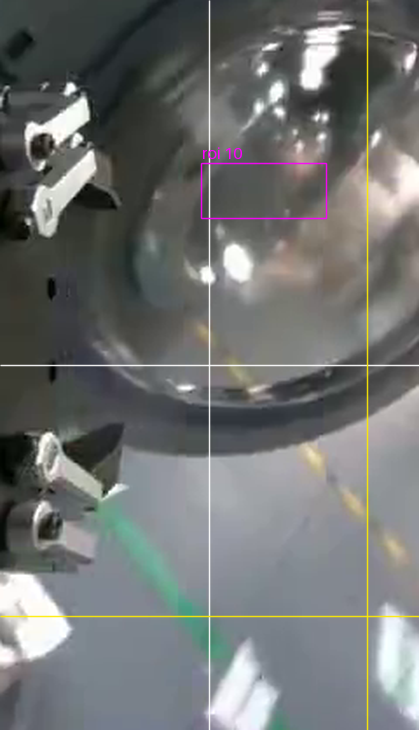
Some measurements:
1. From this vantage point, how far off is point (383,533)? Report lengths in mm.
1821
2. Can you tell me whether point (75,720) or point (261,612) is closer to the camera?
point (75,720)
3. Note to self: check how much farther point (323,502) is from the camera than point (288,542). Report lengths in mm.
325
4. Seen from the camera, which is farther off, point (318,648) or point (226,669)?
point (318,648)
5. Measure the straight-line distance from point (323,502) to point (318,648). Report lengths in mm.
574
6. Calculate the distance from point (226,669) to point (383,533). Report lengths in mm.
1076
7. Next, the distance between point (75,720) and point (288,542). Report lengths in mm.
737
